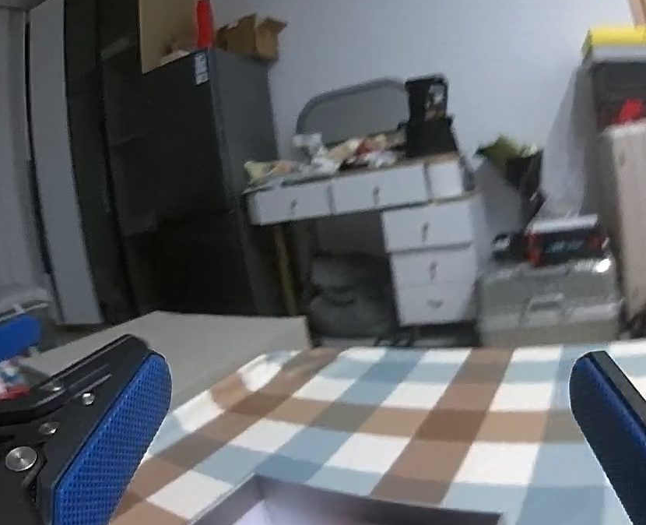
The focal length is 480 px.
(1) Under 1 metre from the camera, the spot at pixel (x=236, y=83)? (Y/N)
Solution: N
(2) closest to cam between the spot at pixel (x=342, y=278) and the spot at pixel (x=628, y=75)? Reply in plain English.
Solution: In the comparison between the spot at pixel (x=342, y=278) and the spot at pixel (x=628, y=75), the closer to the camera is the spot at pixel (x=628, y=75).
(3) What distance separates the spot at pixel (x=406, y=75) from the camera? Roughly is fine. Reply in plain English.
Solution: The z-distance from the camera to the spot at pixel (x=406, y=75) is 2.1 metres.
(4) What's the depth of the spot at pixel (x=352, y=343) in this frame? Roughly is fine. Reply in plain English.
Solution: Measured from the camera, the spot at pixel (x=352, y=343) is 2.1 metres away.
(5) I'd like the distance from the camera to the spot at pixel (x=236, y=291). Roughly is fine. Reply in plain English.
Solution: The distance between the lens and the spot at pixel (x=236, y=291) is 2.2 metres.
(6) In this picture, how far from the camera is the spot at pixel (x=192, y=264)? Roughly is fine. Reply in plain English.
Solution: From where the picture was taken, the spot at pixel (x=192, y=264) is about 2.3 metres away.
